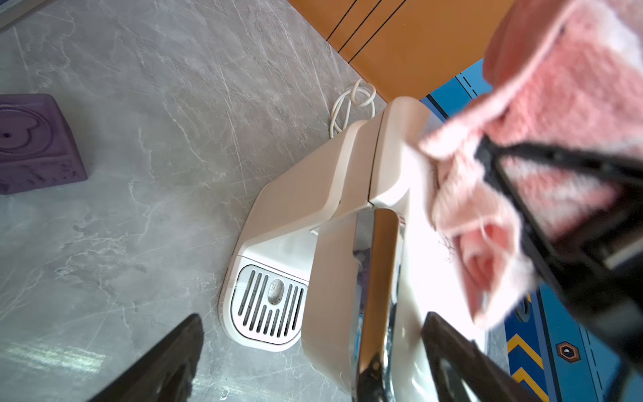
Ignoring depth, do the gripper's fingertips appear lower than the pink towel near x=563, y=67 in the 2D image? Yes.
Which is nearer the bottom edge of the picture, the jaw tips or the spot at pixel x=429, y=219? The jaw tips.
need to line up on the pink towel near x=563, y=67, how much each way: Right by 0.100 m, then up by 0.091 m.
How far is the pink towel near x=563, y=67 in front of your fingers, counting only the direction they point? 0.040 m.
